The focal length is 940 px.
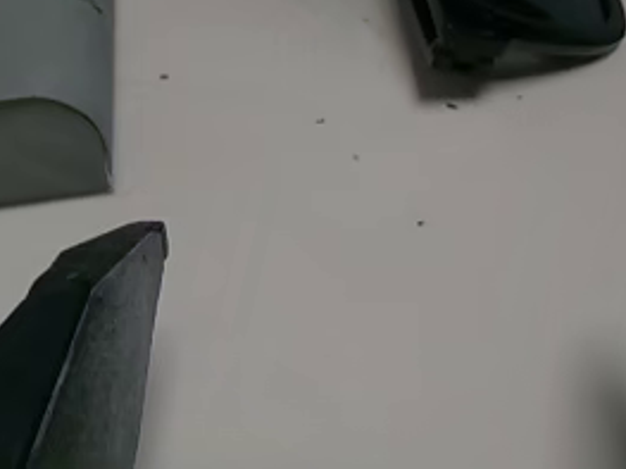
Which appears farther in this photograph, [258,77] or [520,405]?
[258,77]

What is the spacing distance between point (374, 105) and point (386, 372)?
6.4 cm

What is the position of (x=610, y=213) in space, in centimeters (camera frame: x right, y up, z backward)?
(5.4, 0.4, -16.9)

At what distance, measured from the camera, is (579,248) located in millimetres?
164

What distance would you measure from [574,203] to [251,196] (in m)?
0.06

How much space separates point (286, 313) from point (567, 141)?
0.07 m

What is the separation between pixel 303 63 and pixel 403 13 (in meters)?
0.03

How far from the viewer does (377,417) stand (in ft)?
0.48

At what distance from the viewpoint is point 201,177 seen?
181 millimetres

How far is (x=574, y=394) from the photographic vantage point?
0.477 ft

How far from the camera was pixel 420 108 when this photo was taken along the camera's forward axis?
19.0 centimetres

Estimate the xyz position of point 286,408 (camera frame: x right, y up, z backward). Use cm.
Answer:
(-0.4, -2.7, -14.7)

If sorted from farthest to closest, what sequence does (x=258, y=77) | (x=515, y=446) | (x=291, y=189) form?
(x=258, y=77) → (x=291, y=189) → (x=515, y=446)

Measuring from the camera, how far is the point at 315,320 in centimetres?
15.8

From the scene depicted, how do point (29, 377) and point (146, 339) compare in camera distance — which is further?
point (146, 339)

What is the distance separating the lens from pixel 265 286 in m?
0.16

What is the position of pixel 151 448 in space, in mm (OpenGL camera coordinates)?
(-24, -32, -144)

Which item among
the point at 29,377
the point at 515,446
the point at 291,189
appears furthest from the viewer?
the point at 291,189

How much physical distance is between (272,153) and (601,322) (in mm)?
70

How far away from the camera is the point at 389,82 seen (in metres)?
0.20

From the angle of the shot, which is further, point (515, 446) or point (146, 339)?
point (515, 446)

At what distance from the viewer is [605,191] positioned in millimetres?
172

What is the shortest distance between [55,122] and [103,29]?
3.1cm
